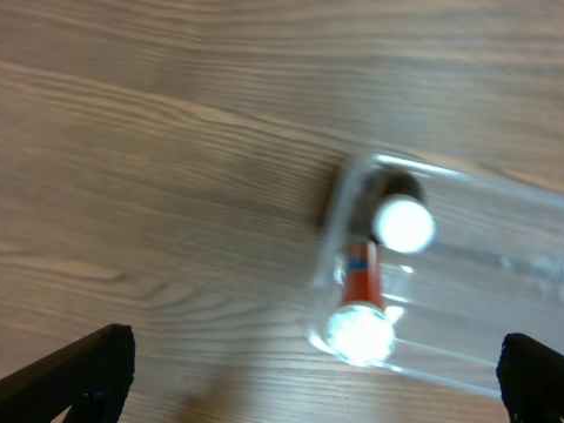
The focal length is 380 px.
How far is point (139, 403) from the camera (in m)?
0.369
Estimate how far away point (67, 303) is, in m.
0.353
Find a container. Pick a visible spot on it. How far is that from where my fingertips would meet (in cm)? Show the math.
Where the fingertips would meet: at (311, 347), depth ≈ 9.5 cm
Container: at (544, 264), depth ≈ 32.4 cm
Ahead = object depth − fingertip depth = 32.4 − 9.5 = 22.9 cm
Right of the fingertips ≈ 19.7 cm
Down from the fingertips ≈ 1.1 cm
Straight-line distance = √(ahead² + right² + down²) = √(22.9² + 19.7² + 1.1²) = 30.2 cm
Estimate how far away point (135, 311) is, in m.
0.351
